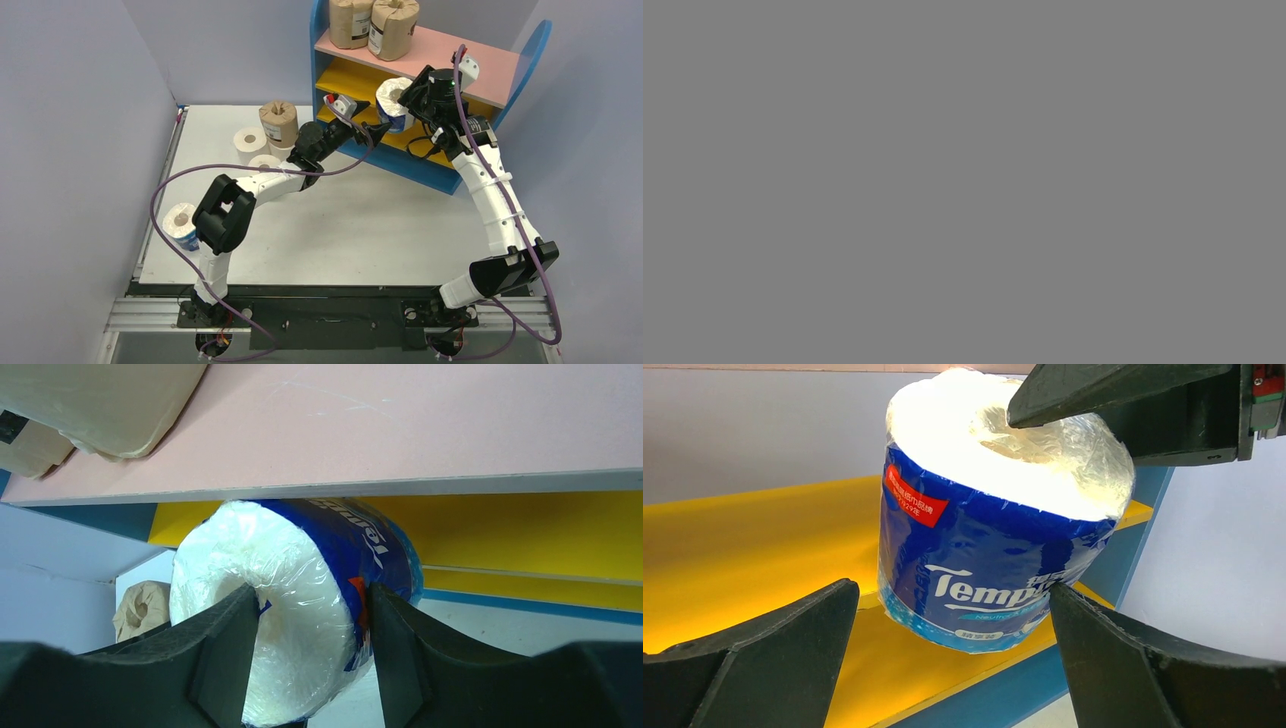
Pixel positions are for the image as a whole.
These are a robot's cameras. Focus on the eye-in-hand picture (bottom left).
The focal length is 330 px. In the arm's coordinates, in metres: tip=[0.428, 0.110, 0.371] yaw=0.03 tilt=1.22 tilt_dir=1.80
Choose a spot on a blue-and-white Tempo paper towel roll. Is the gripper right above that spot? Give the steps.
Blue-and-white Tempo paper towel roll: pixel (303, 592)
Where the gripper would land: (312, 586)
Gap right in the image ≈ 0.010 m (as if seen from straight overhead; perspective puts the point's pixel left of the landing spot)
Gap up in the image ≈ -0.007 m
Image right, in the arm's axes = (cos(yaw), sin(yaw)) = (cos(0.03), sin(0.03)) = (1.000, 0.030)
Image up, in the arm's axes = (-sin(yaw), cos(yaw)) = (-0.030, 1.000)
Move = gap right × image right + gap up × image up = 0.010 × (1.000, 0.030) + (-0.007) × (-0.030, 1.000) = (0.010, -0.007) m
Goal = tip + move = (0.428, 0.110) + (0.010, -0.007) = (0.438, 0.103) m
Distance to move = √(0.010² + (-0.007)²) = 0.012 m
Lined up (within 0.02 m)? 0.012 < 0.02, so yes
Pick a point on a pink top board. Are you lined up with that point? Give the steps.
Pink top board: pixel (425, 425)
Where the gripper would land: (312, 586)
Gap right in the image ≈ 0.062 m
Gap up in the image ≈ 0.036 m
Image right, in the arm's axes = (cos(yaw), sin(yaw)) = (cos(0.03), sin(0.03)) = (1.000, 0.030)
Image up, in the arm's axes = (-sin(yaw), cos(yaw)) = (-0.030, 1.000)
Move = gap right × image right + gap up × image up = 0.062 × (1.000, 0.030) + 0.036 × (-0.030, 1.000) = (0.061, 0.038) m
Goal = tip + move = (0.428, 0.110) + (0.061, 0.038) = (0.489, 0.148) m
Distance to move = √(0.061² + 0.038²) = 0.072 m
Lined up (within 0.02 m)? 0.072 ≥ 0.02, so no
